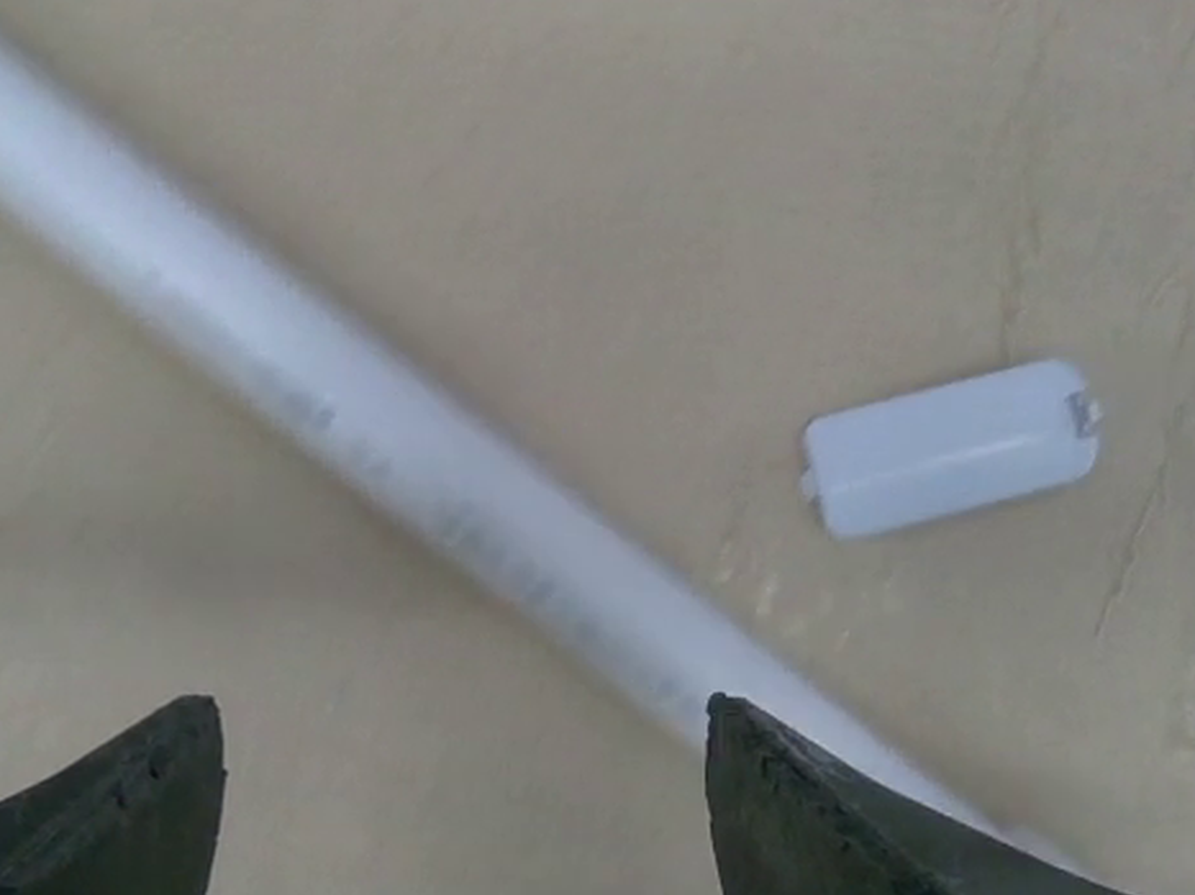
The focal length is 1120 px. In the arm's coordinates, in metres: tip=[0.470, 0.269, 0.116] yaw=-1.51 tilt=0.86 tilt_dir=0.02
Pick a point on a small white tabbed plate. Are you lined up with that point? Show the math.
Small white tabbed plate: at (983, 439)
Going straight down, the gripper lands at: (451, 674)
Gap right in the picture ≈ 0.113 m
Gap up in the picture ≈ 0.050 m
Picture right, in the arm's axes = (cos(yaw), sin(yaw)) = (cos(-1.51), sin(-1.51)) = (0.061, -0.998)
Picture up, in the arm's axes = (-sin(yaw), cos(yaw)) = (0.998, 0.061)
Move = gap right × picture right + gap up × picture up = 0.113 × (0.061, -0.998) + 0.050 × (0.998, 0.061) = (0.057, -0.110) m
New position = tip + move = (0.470, 0.269) + (0.057, -0.110) = (0.527, 0.159) m
Length of the move = √(0.057² + (-0.110)²) = 0.124 m
Lined up (within 0.02 m)? 0.124 ≥ 0.02, so no
